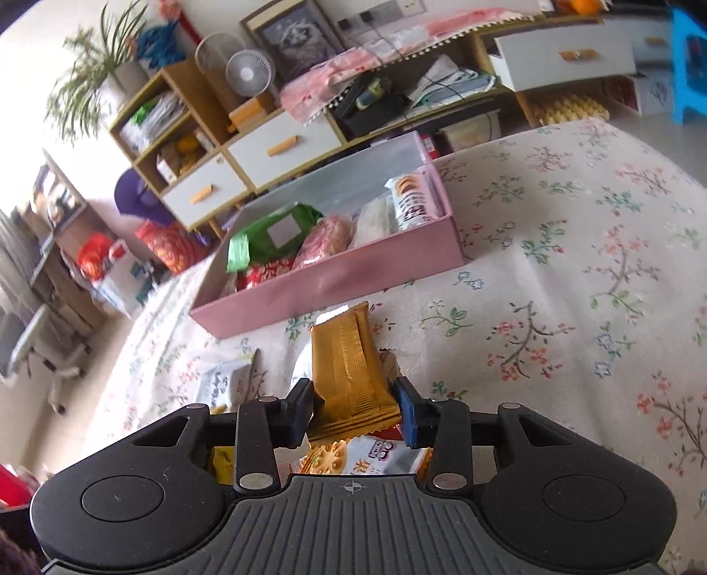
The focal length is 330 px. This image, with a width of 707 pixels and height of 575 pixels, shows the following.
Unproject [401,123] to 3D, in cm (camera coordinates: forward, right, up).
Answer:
(86.4, 13.9, 53.5)

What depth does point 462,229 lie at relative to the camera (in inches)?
9.80

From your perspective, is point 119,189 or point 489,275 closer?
point 489,275

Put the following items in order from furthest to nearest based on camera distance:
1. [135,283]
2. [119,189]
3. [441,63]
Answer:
[135,283] → [119,189] → [441,63]

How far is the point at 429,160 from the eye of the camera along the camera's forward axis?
26.2 centimetres

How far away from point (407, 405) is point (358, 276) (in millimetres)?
146

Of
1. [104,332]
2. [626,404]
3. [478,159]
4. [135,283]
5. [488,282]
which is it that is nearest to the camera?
[626,404]

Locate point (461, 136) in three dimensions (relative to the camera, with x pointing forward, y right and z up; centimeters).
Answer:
(89.8, 33.5, 52.7)

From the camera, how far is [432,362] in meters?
0.185

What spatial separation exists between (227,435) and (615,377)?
16.9cm

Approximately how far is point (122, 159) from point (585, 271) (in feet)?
5.624

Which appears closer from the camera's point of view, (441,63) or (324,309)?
(324,309)

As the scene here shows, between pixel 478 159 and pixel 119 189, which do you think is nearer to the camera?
pixel 478 159

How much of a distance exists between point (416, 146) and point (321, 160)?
76.2 cm

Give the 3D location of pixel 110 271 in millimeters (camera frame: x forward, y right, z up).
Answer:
(1328, -1233, 170)

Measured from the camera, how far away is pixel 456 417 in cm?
8.2

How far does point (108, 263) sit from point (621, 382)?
1.852m

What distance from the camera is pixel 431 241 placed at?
211 mm

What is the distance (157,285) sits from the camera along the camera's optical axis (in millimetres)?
1447

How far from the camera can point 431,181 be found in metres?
0.279

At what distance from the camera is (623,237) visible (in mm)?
164

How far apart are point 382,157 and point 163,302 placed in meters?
0.386

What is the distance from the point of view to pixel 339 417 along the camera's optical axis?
0.117 metres
